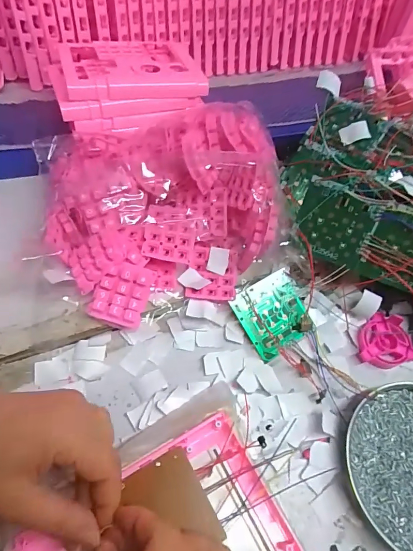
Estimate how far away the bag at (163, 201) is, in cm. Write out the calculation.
Endpoints: (46, 214), (281, 214)
Real size ≈ 24.3 cm
Size in pixels = 281 − 46 = 235 px
Focal length ≈ 360 px
Distance from the camera = focal length × real size / size in pixels = 360 × 24.3 / 235 = 37.2 cm
